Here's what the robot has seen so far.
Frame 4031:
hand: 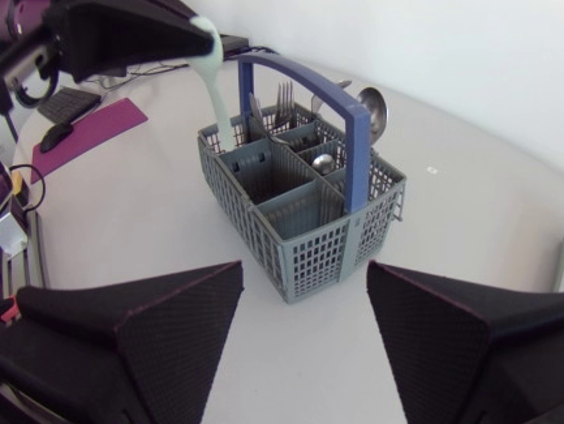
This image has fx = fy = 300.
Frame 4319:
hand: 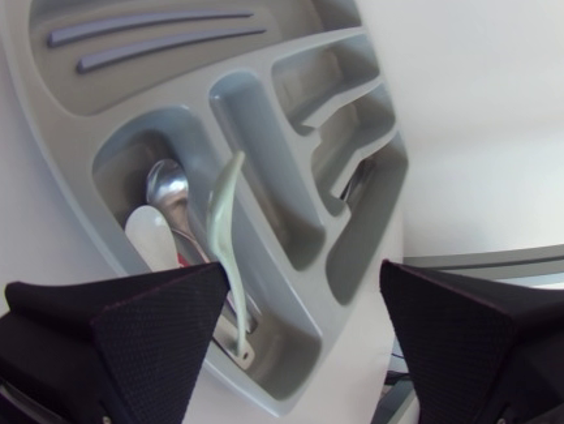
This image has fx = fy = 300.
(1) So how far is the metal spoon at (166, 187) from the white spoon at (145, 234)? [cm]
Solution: The straight-line distance between the metal spoon at (166, 187) and the white spoon at (145, 234) is 2.6 centimeters.
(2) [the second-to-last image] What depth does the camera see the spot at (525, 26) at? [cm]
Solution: The image puts the spot at (525, 26) at a depth of 36.7 centimeters.
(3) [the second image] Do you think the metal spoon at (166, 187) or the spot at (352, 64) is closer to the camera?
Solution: In the comparison between the metal spoon at (166, 187) and the spot at (352, 64), the closer to the camera is the metal spoon at (166, 187).
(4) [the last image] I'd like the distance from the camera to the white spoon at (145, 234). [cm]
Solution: The white spoon at (145, 234) appears at a camera distance of 13.7 centimeters.
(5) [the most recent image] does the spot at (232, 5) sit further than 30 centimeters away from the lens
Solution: No.
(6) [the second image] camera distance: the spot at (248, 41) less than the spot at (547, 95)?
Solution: Yes.
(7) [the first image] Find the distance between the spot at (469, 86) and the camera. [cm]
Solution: The distance between the lens and the spot at (469, 86) is 55.7 centimeters.
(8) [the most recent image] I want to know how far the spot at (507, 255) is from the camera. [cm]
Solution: From where the picture was taken, the spot at (507, 255) is about 41.8 centimeters away.
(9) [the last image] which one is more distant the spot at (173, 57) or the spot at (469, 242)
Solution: When the spot at (173, 57) and the spot at (469, 242) are compared by camera distance, the farther is the spot at (469, 242).
